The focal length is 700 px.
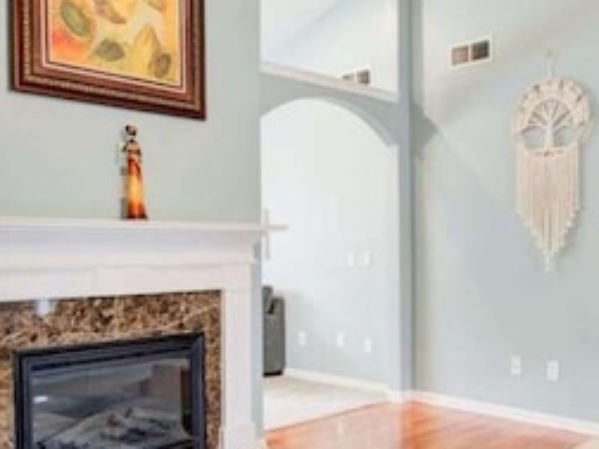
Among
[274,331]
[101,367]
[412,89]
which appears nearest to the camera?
[101,367]

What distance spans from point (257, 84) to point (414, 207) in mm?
1837

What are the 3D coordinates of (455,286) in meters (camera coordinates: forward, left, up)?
(5.14, -1.17, -0.47)

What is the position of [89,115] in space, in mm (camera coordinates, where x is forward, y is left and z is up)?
(3490, 998, 519)

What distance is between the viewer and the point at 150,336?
366cm

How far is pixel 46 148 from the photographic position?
334cm

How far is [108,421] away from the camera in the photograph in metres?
3.59

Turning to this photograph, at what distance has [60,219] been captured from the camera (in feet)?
10.5

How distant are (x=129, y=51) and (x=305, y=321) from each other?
11.7 feet

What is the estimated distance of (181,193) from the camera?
3.84 meters

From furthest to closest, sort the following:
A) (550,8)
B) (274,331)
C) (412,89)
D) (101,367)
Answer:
(274,331) > (412,89) > (550,8) > (101,367)

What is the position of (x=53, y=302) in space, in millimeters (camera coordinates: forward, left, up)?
(3308, 1115, -366)

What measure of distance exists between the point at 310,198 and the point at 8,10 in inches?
142

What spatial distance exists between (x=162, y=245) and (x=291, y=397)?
96.2 inches

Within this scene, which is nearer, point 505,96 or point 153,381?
point 153,381

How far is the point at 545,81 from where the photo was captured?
4.59 metres

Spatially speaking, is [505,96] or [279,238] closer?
[505,96]

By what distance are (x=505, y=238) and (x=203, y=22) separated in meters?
2.47

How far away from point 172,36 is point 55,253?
4.26 feet

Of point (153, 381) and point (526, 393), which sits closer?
point (153, 381)

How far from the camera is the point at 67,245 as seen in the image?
3.30 meters

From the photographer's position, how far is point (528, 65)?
4.72 meters

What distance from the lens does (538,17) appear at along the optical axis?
15.3ft
